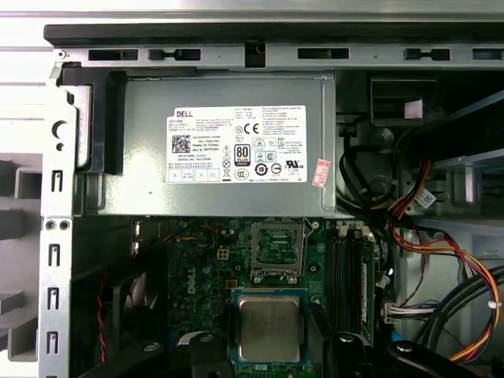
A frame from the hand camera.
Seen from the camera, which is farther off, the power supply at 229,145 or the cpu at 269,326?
The power supply, I'd say.
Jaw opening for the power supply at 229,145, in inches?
Best guess: 3.1 inches.
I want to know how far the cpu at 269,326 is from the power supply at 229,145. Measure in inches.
Around 3.8 inches, point to point.
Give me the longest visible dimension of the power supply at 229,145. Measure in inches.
Probably 4.6 inches.
